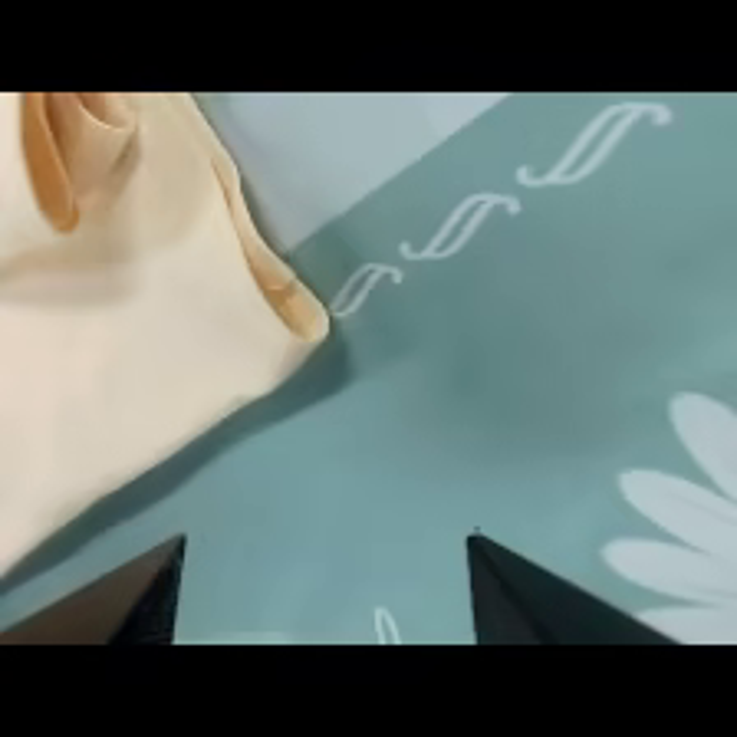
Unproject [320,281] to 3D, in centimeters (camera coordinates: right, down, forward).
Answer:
(0.0, -3.8, 22.3)

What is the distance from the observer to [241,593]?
11.38 inches

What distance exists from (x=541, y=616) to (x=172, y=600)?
8.6 centimetres

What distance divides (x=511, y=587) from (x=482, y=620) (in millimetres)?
27

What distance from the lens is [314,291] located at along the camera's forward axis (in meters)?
0.225

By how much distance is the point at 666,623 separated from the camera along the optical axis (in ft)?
0.654

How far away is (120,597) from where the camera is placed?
0.152 meters

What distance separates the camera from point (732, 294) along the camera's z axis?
0.166m

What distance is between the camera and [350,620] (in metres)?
0.260

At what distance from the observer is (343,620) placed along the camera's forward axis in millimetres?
262

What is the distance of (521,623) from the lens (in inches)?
6.29

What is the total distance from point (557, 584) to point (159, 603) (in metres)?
0.088

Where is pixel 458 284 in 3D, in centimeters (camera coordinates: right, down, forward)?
(3.7, -3.3, 20.0)

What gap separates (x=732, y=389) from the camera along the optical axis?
0.173m

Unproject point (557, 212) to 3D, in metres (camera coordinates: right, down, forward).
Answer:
(0.057, -0.047, 0.180)

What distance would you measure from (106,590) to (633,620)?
0.341 feet
